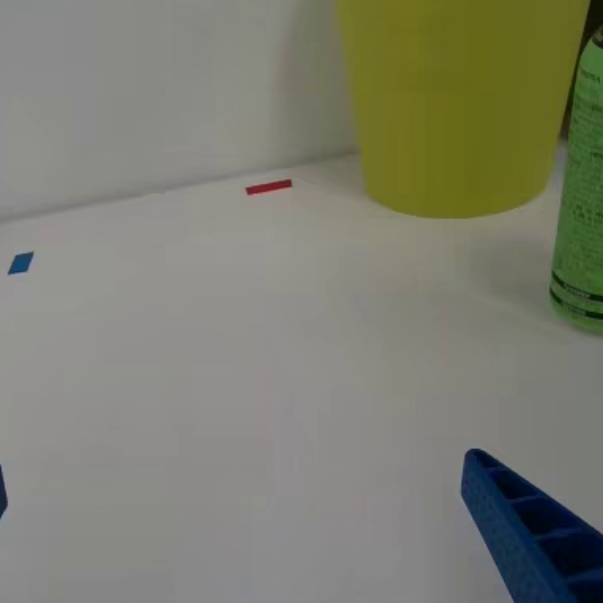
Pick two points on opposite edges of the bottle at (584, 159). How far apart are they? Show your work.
Real size ≈ 15.5 cm
Edge pixels: (584, 48), (584, 326)
Size in the image = 326 − 48 = 278 px
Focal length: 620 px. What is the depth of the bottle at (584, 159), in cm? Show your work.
Depth = focal length × real size ÷ size in the image = 620 × 15.5 ÷ 278 = 34.6 cm
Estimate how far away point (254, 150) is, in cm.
63.4
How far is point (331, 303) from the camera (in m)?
0.433
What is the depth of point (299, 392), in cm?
35.9
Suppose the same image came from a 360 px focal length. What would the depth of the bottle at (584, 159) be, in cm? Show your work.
Depth = focal length × real size ÷ size in the image = 360 × 15.5 ÷ 278 = 20.1 cm
